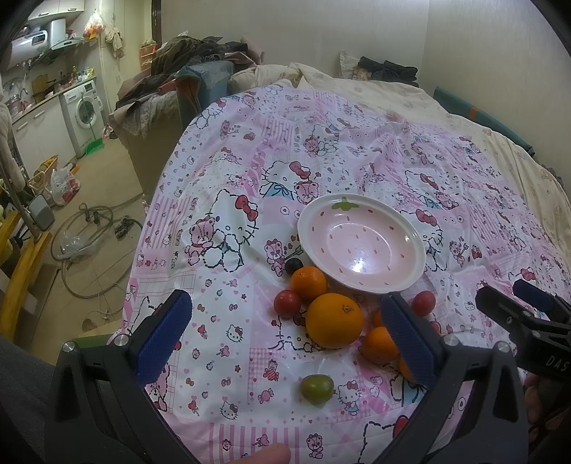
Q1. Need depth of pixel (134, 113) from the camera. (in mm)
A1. 556 mm

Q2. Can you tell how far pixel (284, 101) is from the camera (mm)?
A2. 656 mm

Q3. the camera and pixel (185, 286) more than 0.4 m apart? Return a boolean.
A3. false

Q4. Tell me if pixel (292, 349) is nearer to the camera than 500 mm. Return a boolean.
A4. true

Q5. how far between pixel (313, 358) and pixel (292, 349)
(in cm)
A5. 2.5 cm

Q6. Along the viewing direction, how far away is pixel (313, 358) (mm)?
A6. 202 mm

